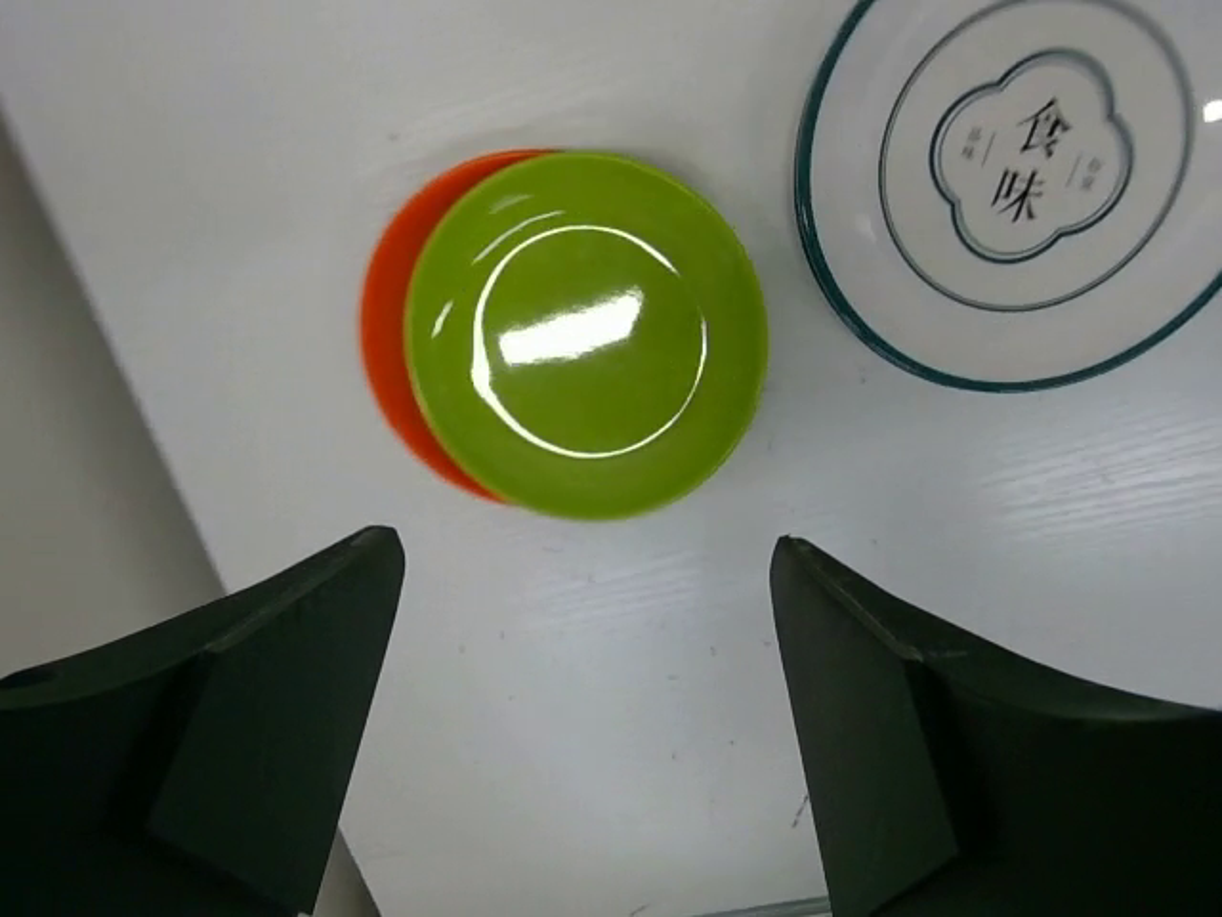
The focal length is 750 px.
Query: Which way must the white plate near (1007, 172) move to reach the small round lime green plate near (587, 325), left or right?
Result: Left
Query: To head to the small round lime green plate near (587, 325), should the white plate near (1007, 172) move down or up in the image?
Result: Down
Query: I need the orange plate near (384, 304) at the white plate near (1007, 172). Do I move it left or right in the picture?
Result: Right
